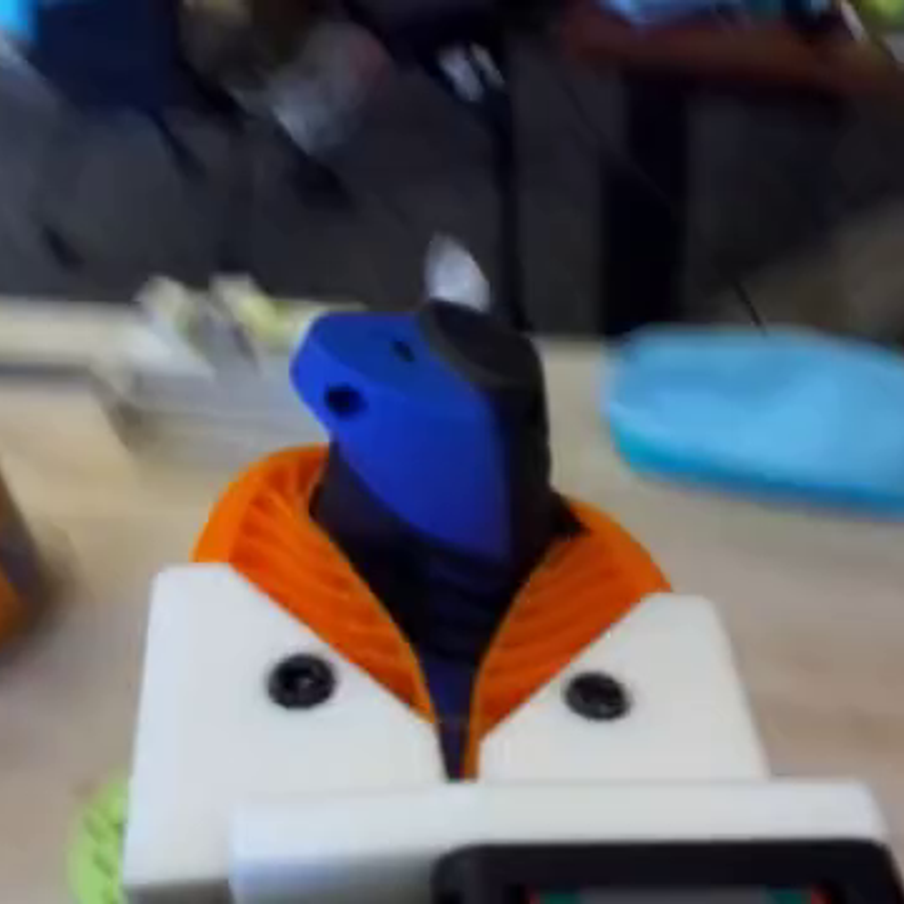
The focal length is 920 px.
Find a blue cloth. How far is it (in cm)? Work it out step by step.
Location: (789, 415)
Edges: (782, 497), (812, 334)
Span in the image = sqrt((812 - 782)^2 + (497 - 334)^2) = 166 px
Real span ≈ 10.9 cm
Distance from the camera = focal length * real span / span in the image = 920 * 10.9 / 166 = 60.4 cm
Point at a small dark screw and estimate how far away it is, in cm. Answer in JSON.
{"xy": [305, 676], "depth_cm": 14.0}
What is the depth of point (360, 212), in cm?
259.4
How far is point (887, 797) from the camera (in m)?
0.478
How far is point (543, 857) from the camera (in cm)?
10.5
